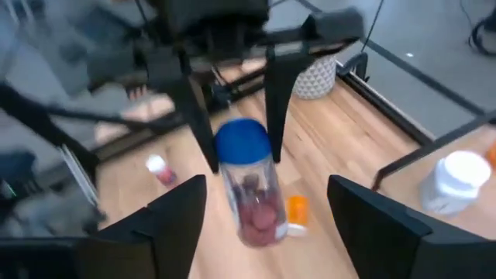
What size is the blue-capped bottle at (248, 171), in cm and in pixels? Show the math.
True size ≈ 9.3 cm
Opposite edges: (236, 118), (265, 245)
Apparent size = √((265 - 236)² + (245 - 118)²) = 130 px
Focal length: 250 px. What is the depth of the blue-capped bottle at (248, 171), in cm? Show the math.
Depth = focal length × true size / apparent size = 250 × 9.3 / 130 = 17.9 cm
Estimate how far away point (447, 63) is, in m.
1.79
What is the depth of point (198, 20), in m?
0.15
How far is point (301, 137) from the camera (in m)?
0.62
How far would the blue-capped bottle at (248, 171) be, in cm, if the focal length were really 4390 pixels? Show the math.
Depth = focal length × true size / apparent size = 4390 × 9.3 / 130 = 314.1 cm
